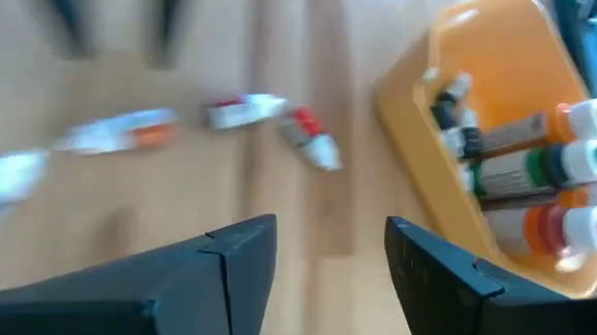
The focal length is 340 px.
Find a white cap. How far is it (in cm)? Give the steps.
Position in the image: (583, 167)
Endpoints: (578, 141), (591, 180)
Size in pixels = √((591 - 578)² + (180 - 141)²) = 41 px
Real size ≈ 2.6 cm
Distance = focal length · real size / size in pixels = 340 · 2.6 / 41 = 21.6 cm
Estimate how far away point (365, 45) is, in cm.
27.4
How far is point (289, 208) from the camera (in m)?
0.22
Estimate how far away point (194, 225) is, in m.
0.19
